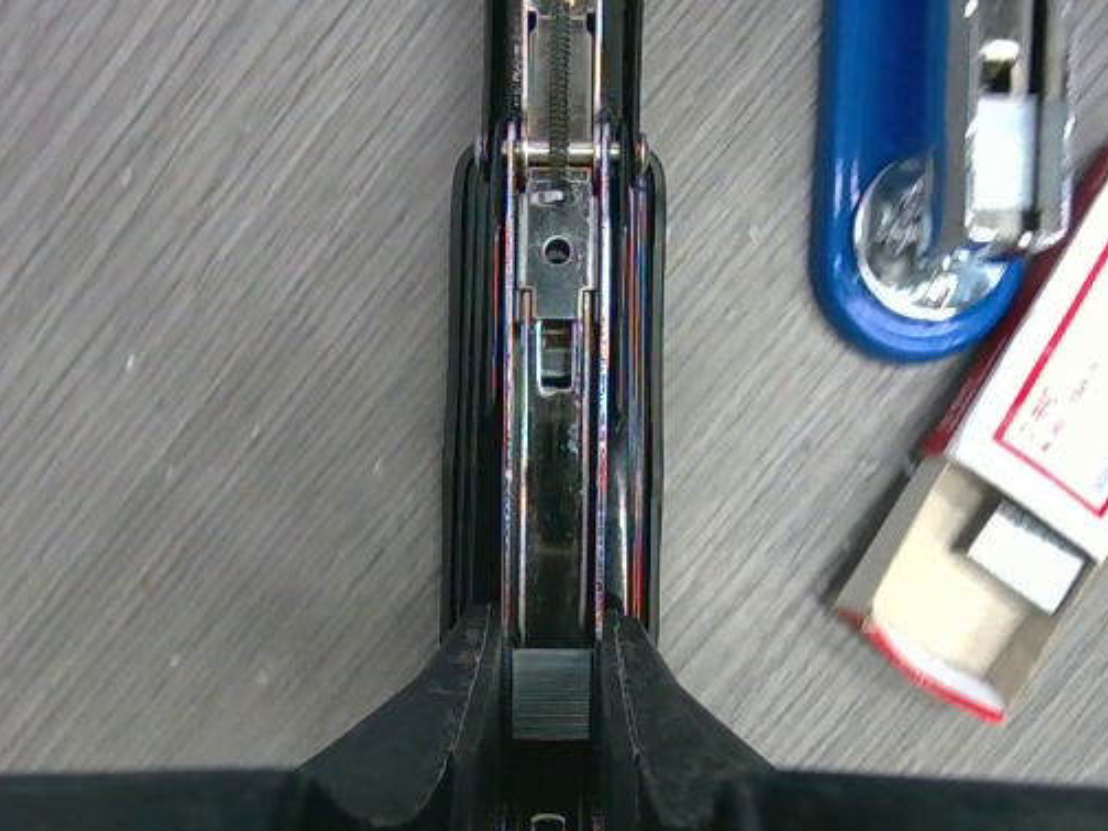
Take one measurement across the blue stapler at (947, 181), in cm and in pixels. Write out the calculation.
Actual size ≈ 4.1 cm
Edge pixels: (816, 181), (1071, 181)
Size in the image = 1071 − 816 = 255 px
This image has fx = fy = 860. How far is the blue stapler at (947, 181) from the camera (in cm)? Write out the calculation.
Depth = focal length × actual size / size in the image = 860 × 4.1 / 255 = 13.8 cm
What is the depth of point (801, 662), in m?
0.166
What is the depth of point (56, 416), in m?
0.158
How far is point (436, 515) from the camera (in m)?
0.162
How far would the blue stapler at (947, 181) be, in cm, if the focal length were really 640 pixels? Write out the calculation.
Depth = focal length × actual size / size in the image = 640 × 4.1 / 255 = 10.3 cm
